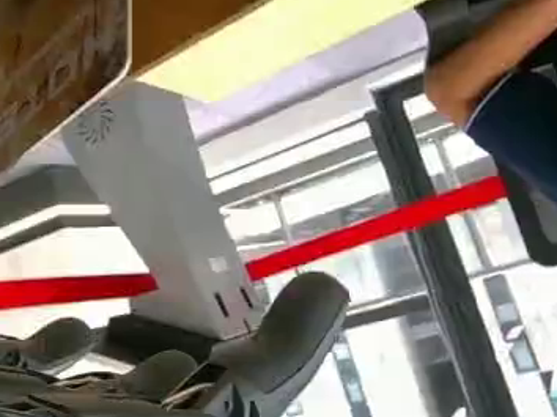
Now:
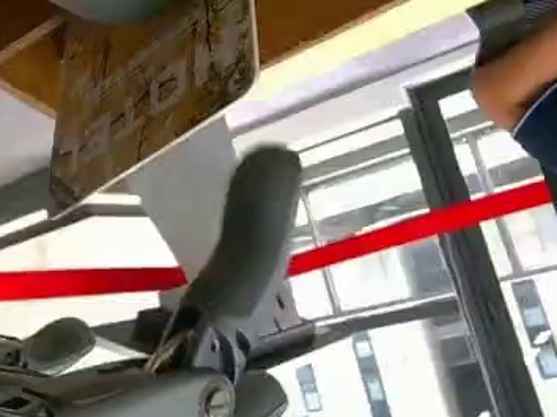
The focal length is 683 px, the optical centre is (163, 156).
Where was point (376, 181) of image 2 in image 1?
[348, 183]
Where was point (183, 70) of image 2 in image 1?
[75, 58]
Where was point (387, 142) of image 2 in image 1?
[356, 144]
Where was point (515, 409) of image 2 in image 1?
[488, 405]
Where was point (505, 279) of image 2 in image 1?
[476, 275]
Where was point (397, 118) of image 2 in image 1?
[363, 121]
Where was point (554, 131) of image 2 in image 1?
[503, 124]
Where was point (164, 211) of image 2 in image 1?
[130, 216]
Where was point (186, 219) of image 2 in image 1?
[153, 223]
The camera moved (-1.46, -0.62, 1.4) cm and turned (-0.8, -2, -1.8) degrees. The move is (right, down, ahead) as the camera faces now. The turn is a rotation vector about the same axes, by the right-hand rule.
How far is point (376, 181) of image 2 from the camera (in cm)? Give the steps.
In image 1: (348, 183)
Lens distortion: small
Without the rotation = (348, 183) rotated by (0.8, 2, 1.8) degrees = (373, 180)
Disparity in x = 373 - 376 = -3 px, too small to triangulate
Depth by eye ≈ 335.7 cm
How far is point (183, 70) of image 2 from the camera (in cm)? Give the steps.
In image 1: (75, 58)
Lens distortion: small
Without the rotation = (75, 58) rotated by (0.8, 2, 1.8) degrees = (102, 46)
Disparity in x = 102 - 183 = -81 px
Pixels from centre = 102 - 163 = -61 px
Depth = (focal length × move right - pixels from centre × move ahead) / disparity = (683 × (-1.46) - (-61) × 1.4) / (-81) = (-997.18 - (-85.4)) / (-81) = -911.78 / (-81) = 11.3 cm
